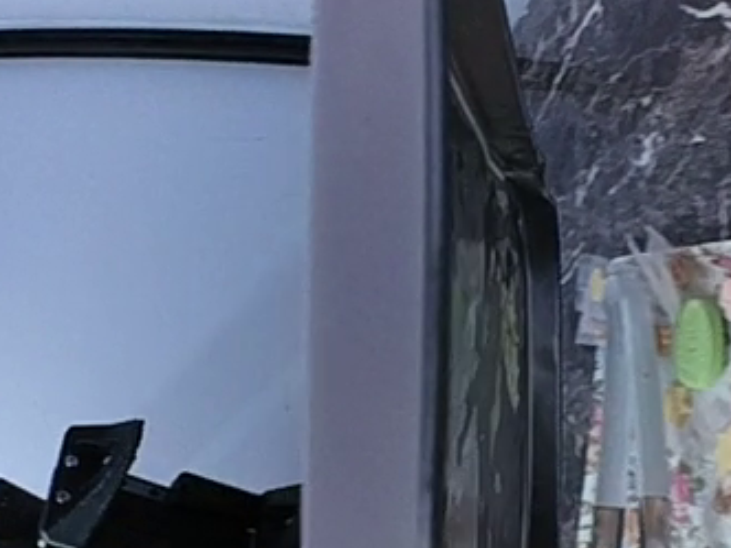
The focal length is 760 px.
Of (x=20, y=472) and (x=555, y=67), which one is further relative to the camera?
(x=20, y=472)

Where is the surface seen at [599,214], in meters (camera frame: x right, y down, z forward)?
(0.165, -0.043, 0.515)

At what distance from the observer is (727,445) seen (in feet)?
1.031

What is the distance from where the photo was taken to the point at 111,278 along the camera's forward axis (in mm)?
844

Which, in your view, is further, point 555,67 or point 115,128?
point 115,128

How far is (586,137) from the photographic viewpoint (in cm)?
54.6

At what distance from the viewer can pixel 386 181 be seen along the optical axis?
2.31 inches

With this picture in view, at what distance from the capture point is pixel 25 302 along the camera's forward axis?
0.828m

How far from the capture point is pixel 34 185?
854 millimetres

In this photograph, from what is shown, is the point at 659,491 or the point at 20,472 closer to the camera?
the point at 659,491

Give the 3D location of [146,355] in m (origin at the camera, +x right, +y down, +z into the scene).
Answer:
(-0.250, 0.091, 0.833)

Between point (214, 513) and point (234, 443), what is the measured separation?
0.433 metres

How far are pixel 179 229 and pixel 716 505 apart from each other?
685 millimetres

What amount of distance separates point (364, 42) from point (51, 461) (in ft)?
2.801

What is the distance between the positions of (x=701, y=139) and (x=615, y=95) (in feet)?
0.426

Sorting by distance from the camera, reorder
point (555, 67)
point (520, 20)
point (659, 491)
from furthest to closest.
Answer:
point (520, 20) → point (555, 67) → point (659, 491)

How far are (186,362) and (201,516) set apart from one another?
0.455 m

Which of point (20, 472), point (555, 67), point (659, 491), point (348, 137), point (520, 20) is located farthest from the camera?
point (20, 472)

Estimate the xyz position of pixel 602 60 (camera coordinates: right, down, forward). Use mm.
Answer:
(172, -157, 520)

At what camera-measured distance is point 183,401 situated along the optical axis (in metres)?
0.827

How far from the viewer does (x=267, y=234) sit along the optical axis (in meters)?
0.871

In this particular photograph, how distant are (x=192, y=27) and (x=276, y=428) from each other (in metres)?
0.491

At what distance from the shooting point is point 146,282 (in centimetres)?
84.7
